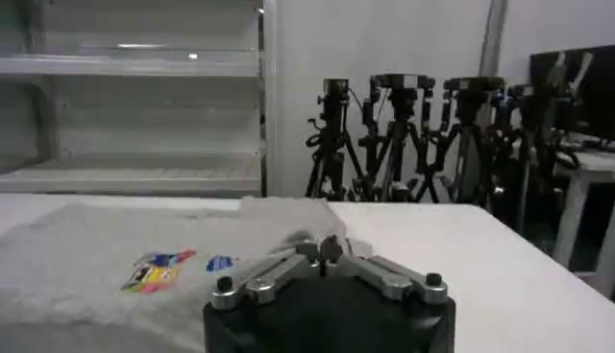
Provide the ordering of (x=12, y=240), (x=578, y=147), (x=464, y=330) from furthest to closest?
1. (x=578, y=147)
2. (x=12, y=240)
3. (x=464, y=330)

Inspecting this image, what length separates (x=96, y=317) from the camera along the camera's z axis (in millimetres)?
327

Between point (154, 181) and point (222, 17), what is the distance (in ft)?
2.432

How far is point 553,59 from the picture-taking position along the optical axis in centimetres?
147.4

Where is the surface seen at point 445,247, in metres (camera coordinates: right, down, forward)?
(0.212, 0.104, 0.502)

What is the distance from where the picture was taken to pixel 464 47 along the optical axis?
158.8 cm

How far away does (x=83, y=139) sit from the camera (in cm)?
135.6

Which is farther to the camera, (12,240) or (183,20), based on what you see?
(183,20)

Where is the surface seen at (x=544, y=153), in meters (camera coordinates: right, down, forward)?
(0.842, -0.103, 1.138)

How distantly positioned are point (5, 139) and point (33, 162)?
13.1 cm

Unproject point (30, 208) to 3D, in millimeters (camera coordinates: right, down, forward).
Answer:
(-561, 52, 628)

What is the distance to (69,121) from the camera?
1.334 meters

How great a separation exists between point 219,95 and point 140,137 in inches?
15.42

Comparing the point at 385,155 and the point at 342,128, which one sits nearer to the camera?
the point at 342,128

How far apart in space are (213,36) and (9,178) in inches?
34.87

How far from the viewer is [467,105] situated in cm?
121.5

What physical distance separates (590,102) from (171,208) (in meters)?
1.618

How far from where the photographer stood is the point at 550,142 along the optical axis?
114.0 centimetres

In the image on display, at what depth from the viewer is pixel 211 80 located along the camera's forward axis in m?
1.322

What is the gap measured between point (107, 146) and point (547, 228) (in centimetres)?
186.5

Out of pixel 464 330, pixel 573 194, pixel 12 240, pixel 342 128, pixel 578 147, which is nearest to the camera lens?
pixel 464 330

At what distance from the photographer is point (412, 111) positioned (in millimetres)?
1191

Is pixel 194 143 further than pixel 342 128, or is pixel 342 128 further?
pixel 194 143
